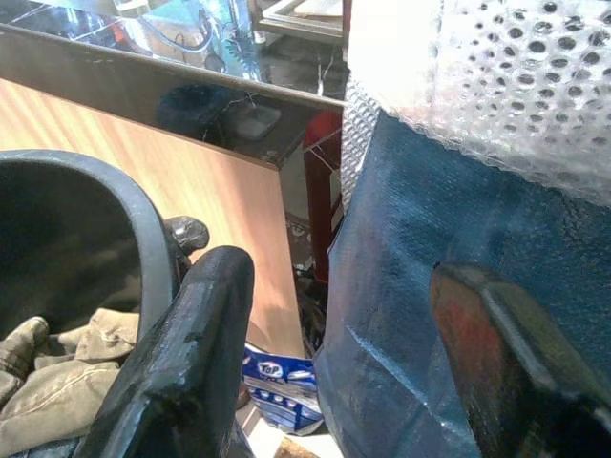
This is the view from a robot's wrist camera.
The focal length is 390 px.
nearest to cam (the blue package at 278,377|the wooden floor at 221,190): wooden floor
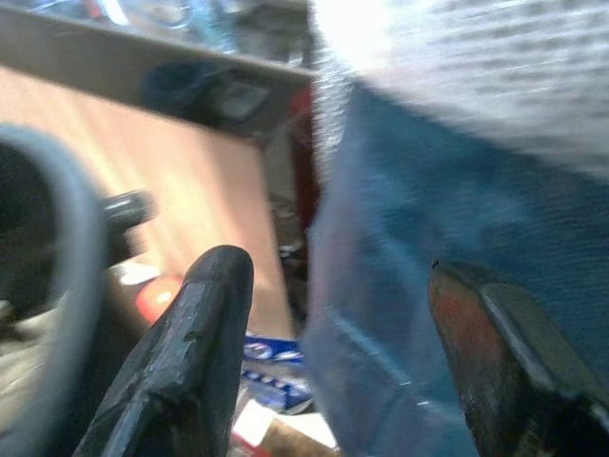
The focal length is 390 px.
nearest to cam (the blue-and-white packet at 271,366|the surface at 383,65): surface at 383,65
